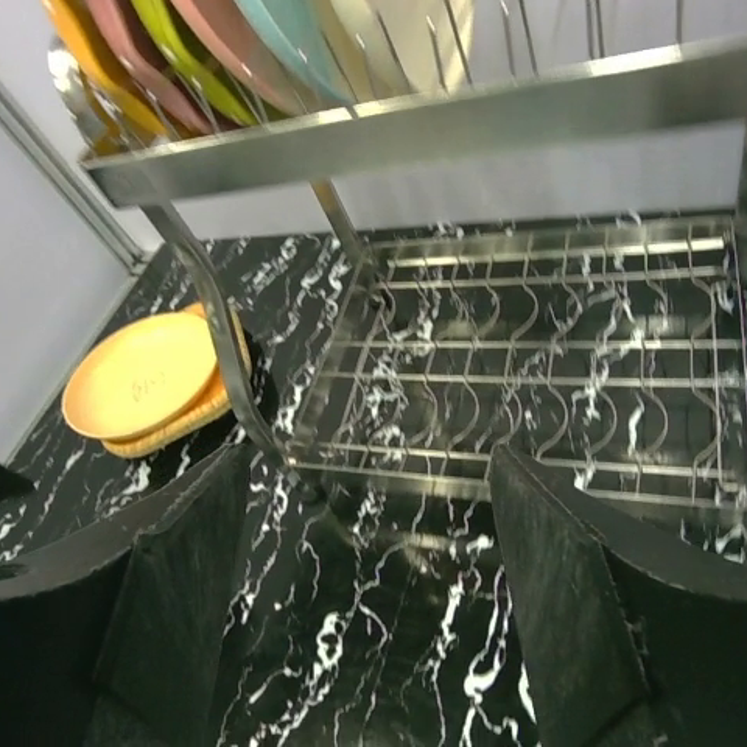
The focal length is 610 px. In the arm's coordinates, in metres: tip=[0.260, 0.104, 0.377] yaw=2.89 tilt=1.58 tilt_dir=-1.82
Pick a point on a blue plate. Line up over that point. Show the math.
Blue plate: pixel (287, 27)
Where the gripper would land: (561, 739)
Error right in the picture: about -0.026 m
Error up in the picture: about 0.208 m
Picture right, in the arm's axes = (cos(yaw), sin(yaw)) = (cos(2.89), sin(2.89)) = (-0.969, 0.249)
Picture up, in the arm's axes = (-sin(yaw), cos(yaw)) = (-0.249, -0.969)
Move = error right * picture right + error up * picture up = -0.026 * (-0.969, 0.249) + 0.208 * (-0.249, -0.969) = (-0.027, -0.208) m
New position = tip + move = (0.260, 0.104) + (-0.027, -0.208) = (0.233, -0.104) m
Distance to move = sqrt((-0.027)^2 + (-0.208)^2) = 0.210 m
Lined up to begin with (within 0.02 m)? 0.210 >= 0.02, so no
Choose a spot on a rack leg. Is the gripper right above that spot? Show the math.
Rack leg: pixel (167, 218)
Where the gripper would land: (561, 739)
Error right in the picture: about -0.163 m
Error up in the picture: about 0.257 m
Picture right, in the arm's axes = (cos(yaw), sin(yaw)) = (cos(2.89), sin(2.89)) = (-0.969, 0.249)
Picture up, in the arm's axes = (-sin(yaw), cos(yaw)) = (-0.249, -0.969)
Move = error right * picture right + error up * picture up = -0.163 * (-0.969, 0.249) + 0.257 * (-0.249, -0.969) = (0.094, -0.290) m
New position = tip + move = (0.260, 0.104) + (0.094, -0.290) = (0.354, -0.186) m
Distance to move = sqrt(0.094^2 + (-0.290)^2) = 0.305 m
Lined up (within 0.02 m)? 0.305 >= 0.02, so no
